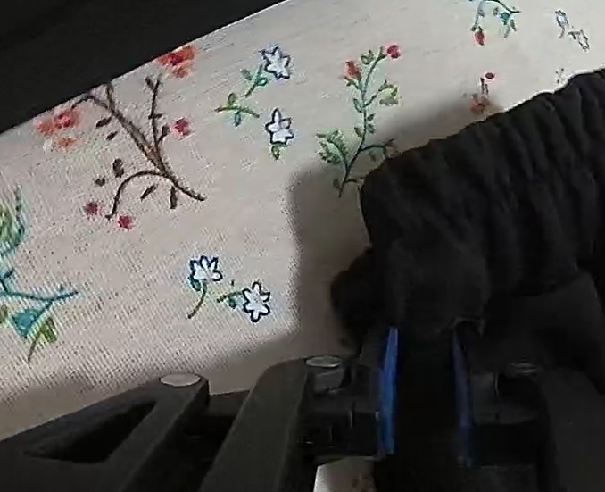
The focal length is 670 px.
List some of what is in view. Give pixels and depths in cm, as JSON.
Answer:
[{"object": "floral cloth", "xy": [160, 124], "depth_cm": 14.5}]

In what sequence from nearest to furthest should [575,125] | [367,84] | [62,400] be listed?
[62,400] → [575,125] → [367,84]

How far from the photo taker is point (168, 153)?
14.6 cm

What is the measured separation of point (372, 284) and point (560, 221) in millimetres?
47

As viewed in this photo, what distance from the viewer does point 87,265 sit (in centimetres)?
13.3

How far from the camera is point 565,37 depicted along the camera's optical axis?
245 mm

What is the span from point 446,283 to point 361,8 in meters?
0.090

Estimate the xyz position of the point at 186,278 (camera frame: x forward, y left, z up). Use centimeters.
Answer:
(14.5, 2.6, -0.7)

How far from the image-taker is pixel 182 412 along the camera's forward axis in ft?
0.301

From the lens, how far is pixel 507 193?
146 millimetres

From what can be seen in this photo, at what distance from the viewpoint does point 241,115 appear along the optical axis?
0.157 metres

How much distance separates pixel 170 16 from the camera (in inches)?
5.30

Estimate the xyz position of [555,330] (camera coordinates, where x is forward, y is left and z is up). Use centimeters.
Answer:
(15.0, -6.0, -2.1)

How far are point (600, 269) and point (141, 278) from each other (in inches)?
4.29

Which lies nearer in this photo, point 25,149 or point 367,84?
point 25,149

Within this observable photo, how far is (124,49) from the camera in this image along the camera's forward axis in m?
0.130

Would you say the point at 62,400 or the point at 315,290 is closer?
the point at 62,400

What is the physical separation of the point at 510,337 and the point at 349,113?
0.073 metres
